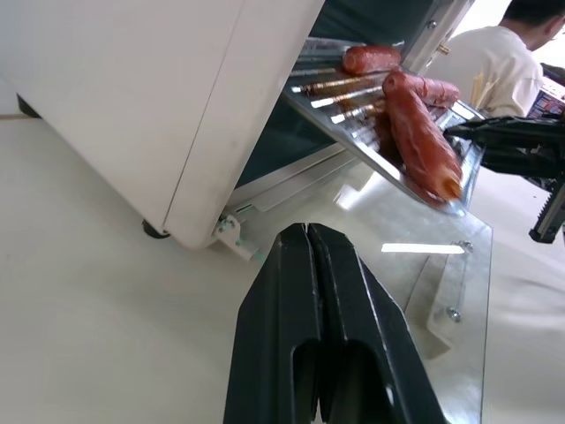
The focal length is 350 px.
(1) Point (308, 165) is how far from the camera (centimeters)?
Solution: 24.9 cm from the camera.
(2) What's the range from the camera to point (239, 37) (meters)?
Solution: Approximately 0.110 m.
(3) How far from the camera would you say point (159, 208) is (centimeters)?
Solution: Estimated at 16.1 cm.
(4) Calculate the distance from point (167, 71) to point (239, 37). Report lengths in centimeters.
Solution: My estimate is 3.5 cm.
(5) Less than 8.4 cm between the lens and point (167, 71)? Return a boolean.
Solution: false
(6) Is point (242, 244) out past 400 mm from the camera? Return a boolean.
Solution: false
